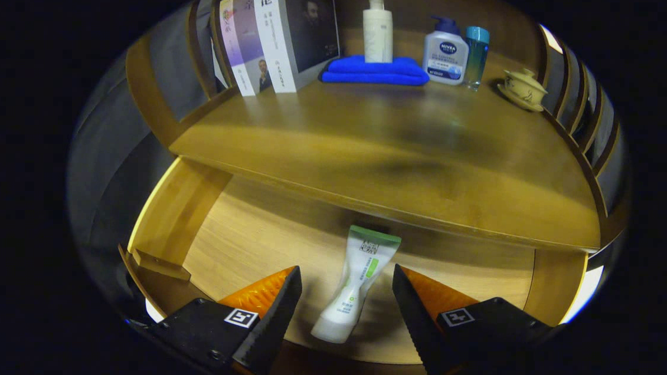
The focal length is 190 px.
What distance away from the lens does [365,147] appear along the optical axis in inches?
4.97

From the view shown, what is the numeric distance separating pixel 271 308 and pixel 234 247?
15.5cm

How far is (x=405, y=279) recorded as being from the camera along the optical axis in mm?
109

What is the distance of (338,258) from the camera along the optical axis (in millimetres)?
181

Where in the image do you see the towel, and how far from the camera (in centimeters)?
(375,70), 19.3 centimeters

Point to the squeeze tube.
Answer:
(355, 283)

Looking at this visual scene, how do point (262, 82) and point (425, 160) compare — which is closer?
point (425, 160)

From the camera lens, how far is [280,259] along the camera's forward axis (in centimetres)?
18.9

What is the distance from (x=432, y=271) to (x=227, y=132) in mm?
263

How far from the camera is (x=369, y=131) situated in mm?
138

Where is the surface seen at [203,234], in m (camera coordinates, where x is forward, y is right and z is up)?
(0.220, -0.185, -0.073)

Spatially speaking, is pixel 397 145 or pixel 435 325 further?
pixel 397 145

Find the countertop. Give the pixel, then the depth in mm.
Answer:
[381,150], 123 mm

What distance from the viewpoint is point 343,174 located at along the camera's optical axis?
0.113 m

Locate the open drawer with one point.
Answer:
(251,239)

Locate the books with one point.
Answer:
[296,30]

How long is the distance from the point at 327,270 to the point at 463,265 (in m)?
0.142

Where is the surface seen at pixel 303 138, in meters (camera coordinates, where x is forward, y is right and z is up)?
(0.142, -0.023, 0.042)

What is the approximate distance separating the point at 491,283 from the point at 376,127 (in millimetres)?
216

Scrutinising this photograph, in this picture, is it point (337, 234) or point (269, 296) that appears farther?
point (337, 234)

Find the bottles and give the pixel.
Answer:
(445, 53)

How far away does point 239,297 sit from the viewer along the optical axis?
8.5cm

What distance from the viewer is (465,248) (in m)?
0.162
